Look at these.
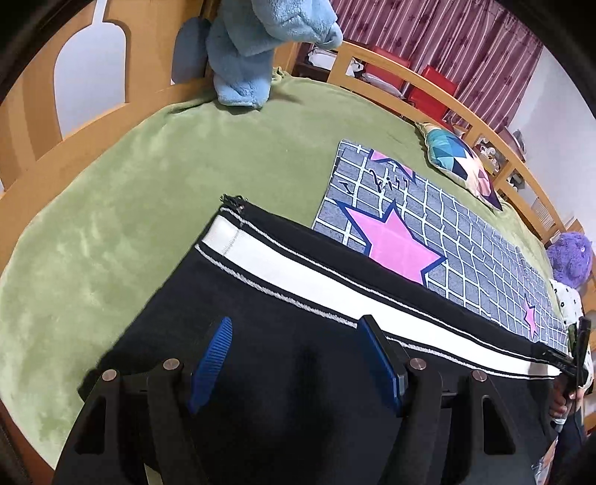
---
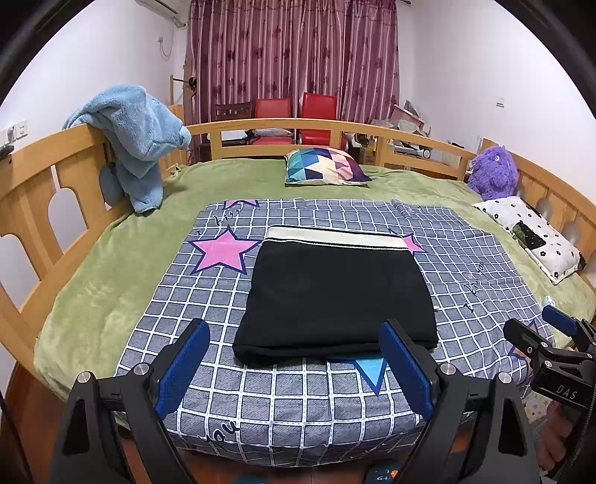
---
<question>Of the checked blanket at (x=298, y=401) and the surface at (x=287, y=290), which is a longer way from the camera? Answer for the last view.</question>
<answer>The surface at (x=287, y=290).</answer>
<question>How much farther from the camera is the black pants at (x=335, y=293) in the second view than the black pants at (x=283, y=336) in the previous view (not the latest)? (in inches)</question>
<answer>8.4 inches.</answer>
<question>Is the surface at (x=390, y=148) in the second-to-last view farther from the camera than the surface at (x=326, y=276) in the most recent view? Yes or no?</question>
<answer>Yes.</answer>
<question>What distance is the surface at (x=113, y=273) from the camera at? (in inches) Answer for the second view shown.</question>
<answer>Roughly 17.4 inches.</answer>
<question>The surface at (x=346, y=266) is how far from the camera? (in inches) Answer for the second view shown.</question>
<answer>Roughly 16.6 inches.</answer>
